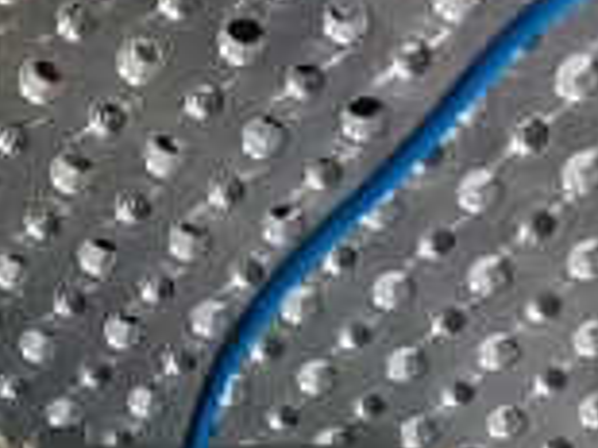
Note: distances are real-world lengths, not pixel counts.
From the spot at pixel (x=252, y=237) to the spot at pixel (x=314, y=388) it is 4.2 cm.
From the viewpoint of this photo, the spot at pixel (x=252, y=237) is 24.5 cm away.
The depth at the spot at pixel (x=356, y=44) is 22.6 cm.
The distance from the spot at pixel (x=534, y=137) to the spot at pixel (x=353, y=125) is 3.5 cm.
